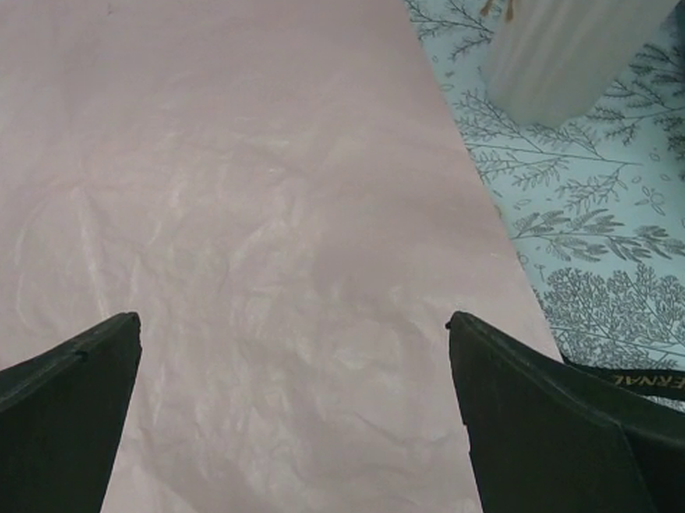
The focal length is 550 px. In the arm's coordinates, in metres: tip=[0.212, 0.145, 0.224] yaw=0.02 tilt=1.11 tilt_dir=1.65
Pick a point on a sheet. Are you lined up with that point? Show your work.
Sheet: pixel (196, 141)
Spot straight below the gripper: (336, 362)
Error right in the picture ~ -0.101 m
Error up in the picture ~ 0.159 m
Picture right, in the arm's axes = (cos(yaw), sin(yaw)) = (cos(0.02), sin(0.02)) = (1.000, 0.020)
Picture up, in the arm's axes = (-sin(yaw), cos(yaw)) = (-0.020, 1.000)
Move = error right * picture right + error up * picture up = -0.101 * (1.000, 0.020) + 0.159 * (-0.020, 1.000) = (-0.104, 0.157) m
Goal = tip + move = (0.212, 0.145) + (-0.104, 0.157) = (0.108, 0.302) m
Length of the move = sqrt((-0.104)**2 + 0.157**2) = 0.188 m
Lined up (within 0.02 m)? 0.188 >= 0.02, so no
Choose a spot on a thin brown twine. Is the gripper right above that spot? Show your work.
Thin brown twine: pixel (484, 11)
Spot straight below the gripper: (336, 362)
Error right in the picture ~ 0.099 m
Error up in the picture ~ 0.213 m
Picture right, in the arm's axes = (cos(yaw), sin(yaw)) = (cos(0.02), sin(0.02)) = (1.000, 0.020)
Picture up, in the arm's axes = (-sin(yaw), cos(yaw)) = (-0.020, 1.000)
Move = error right * picture right + error up * picture up = 0.099 * (1.000, 0.020) + 0.213 * (-0.020, 1.000) = (0.095, 0.215) m
Goal = tip + move = (0.212, 0.145) + (0.095, 0.215) = (0.307, 0.360) m
Length of the move = sqrt(0.095**2 + 0.215**2) = 0.235 m
Lined up (within 0.02 m)? 0.235 >= 0.02, so no
